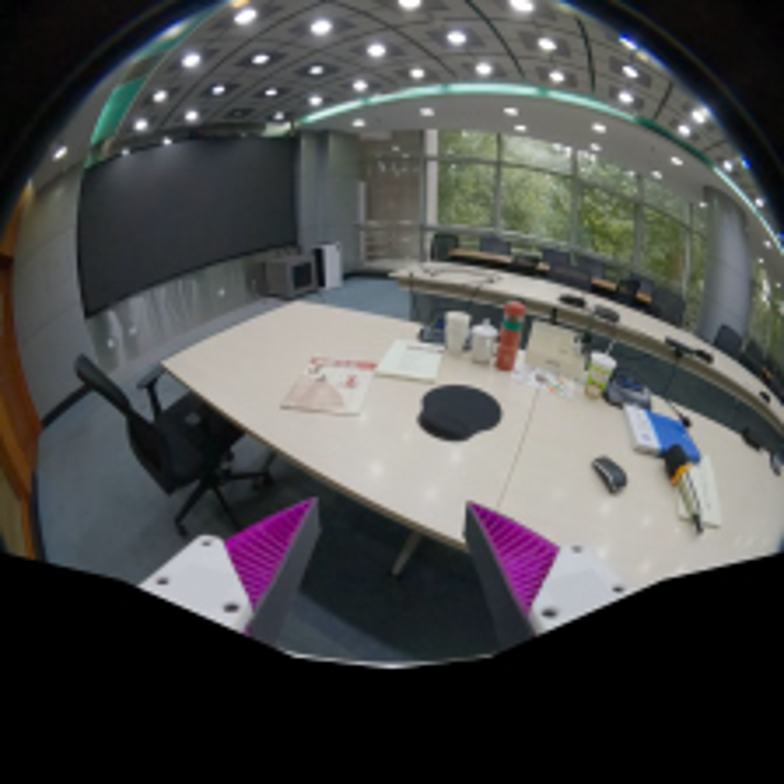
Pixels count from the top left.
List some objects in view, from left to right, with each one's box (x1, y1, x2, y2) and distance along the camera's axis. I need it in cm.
1. black office chair: [74, 354, 273, 536]; 105.7 cm
2. black office chair: [430, 234, 458, 262]; 461.7 cm
3. white cup: [444, 312, 469, 357]; 97.8 cm
4. white cup: [472, 318, 497, 364]; 93.5 cm
5. black office chair: [480, 234, 511, 256]; 418.7 cm
6. red cylindrical bottle: [497, 301, 525, 371]; 86.7 cm
7. black office chair: [550, 266, 592, 290]; 249.1 cm
8. black office chair: [574, 256, 606, 280]; 379.5 cm
9. white cup: [584, 354, 616, 399]; 75.6 cm
10. black computer mouse: [592, 455, 626, 494]; 52.2 cm
11. black office chair: [616, 280, 640, 308]; 229.1 cm

